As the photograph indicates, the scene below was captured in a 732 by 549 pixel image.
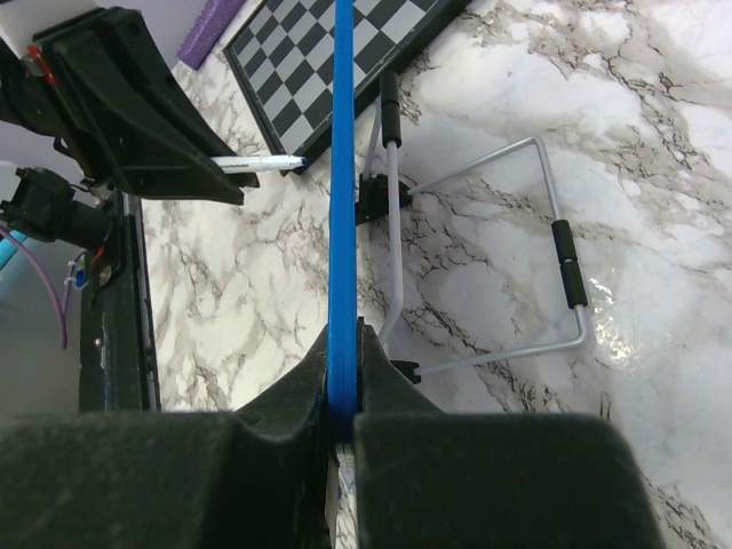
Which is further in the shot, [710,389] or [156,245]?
[156,245]

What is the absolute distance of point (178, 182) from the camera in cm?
29.3

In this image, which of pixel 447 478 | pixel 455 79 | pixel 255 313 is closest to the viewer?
pixel 447 478

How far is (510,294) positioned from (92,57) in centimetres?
27.6

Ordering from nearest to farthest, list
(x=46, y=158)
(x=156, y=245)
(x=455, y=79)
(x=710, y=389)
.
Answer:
(x=710, y=389) < (x=455, y=79) < (x=156, y=245) < (x=46, y=158)

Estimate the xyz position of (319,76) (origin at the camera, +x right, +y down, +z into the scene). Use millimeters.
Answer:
(-51, -205, 457)

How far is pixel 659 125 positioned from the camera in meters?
0.265

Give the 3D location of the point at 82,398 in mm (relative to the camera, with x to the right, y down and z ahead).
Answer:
(-365, 155, 566)

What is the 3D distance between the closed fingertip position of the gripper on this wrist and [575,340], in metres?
0.160

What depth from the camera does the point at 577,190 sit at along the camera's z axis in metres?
0.281

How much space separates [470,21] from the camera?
1.266 feet

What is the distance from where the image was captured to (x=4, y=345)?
0.814m

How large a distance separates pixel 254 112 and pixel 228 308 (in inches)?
8.96

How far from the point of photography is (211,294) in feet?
1.574

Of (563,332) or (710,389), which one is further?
(563,332)

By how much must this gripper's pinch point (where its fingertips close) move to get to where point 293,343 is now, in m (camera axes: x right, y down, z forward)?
(-0.058, 0.037, 0.233)

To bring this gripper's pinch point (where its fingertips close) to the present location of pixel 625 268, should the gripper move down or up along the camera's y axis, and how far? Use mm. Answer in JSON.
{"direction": "up", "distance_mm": 25}

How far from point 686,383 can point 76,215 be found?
71.7 centimetres

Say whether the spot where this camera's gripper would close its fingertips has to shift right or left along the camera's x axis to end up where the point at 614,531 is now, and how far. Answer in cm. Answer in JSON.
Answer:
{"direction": "right", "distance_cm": 2.2}

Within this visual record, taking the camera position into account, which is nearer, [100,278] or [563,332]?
[563,332]

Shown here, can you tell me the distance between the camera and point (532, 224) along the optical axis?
29.1cm

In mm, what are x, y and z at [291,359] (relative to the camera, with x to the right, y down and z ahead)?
(-66, 70, 378)

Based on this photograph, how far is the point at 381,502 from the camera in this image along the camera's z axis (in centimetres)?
3.0

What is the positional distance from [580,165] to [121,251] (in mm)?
595

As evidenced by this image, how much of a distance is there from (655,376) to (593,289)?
0.184 ft

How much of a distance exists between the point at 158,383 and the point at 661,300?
47.0cm

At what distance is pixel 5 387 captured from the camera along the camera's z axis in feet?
2.432
